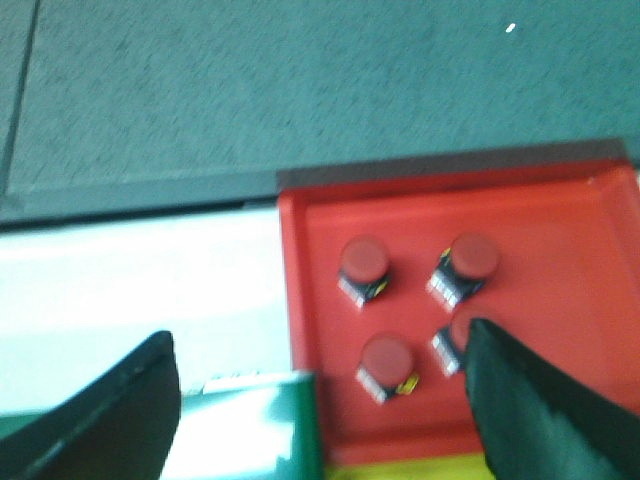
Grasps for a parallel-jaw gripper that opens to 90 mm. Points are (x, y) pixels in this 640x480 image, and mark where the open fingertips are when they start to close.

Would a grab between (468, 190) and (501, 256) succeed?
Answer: No

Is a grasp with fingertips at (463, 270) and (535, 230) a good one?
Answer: No

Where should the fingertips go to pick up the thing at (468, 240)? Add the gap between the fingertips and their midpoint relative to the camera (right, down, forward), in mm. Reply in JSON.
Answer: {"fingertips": [[434, 246], [499, 288]], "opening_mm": 60, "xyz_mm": [122, 32, 405]}

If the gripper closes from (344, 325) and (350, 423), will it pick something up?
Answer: No

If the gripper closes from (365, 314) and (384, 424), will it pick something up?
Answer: Yes

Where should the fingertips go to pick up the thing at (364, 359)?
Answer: [[350, 346], [420, 386]]

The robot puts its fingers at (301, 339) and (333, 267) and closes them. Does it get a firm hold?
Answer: No

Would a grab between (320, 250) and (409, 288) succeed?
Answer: Yes

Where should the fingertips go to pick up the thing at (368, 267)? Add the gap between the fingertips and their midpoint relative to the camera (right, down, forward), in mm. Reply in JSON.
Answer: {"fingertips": [[327, 267], [398, 276]], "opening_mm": 59, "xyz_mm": [38, 36, 406]}

